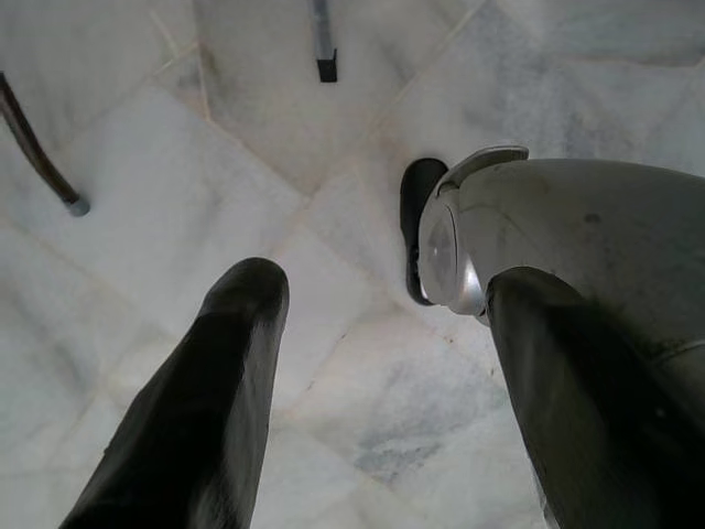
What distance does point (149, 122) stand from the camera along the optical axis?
1.895 feet

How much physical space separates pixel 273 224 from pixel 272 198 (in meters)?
0.03

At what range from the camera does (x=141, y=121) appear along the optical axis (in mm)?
578

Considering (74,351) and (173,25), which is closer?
(173,25)

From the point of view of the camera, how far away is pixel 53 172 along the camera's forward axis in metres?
0.55

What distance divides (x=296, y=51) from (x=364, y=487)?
2.043ft

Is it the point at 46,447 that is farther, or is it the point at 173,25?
the point at 46,447

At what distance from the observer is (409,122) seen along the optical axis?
561mm

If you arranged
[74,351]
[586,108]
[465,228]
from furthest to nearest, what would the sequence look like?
[74,351], [586,108], [465,228]

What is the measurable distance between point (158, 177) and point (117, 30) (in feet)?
0.61

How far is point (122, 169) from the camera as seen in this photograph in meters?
0.59

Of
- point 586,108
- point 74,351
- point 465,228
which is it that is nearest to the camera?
point 465,228

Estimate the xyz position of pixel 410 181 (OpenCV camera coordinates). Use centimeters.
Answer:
(6.5, -10.4, 56.6)

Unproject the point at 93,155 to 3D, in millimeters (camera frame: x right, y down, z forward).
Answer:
(-353, -143, 590)

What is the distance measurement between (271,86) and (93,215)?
302 mm

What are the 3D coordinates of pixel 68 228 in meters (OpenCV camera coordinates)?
(-0.401, -0.049, 0.613)

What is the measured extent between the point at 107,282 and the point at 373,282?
376 millimetres

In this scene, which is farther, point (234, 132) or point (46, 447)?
point (46, 447)

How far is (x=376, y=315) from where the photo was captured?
2.019 ft

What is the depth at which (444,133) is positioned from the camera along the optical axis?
0.56m

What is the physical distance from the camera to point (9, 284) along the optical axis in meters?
0.64

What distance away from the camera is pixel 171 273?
61.9 cm

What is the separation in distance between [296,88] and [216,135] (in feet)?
0.39
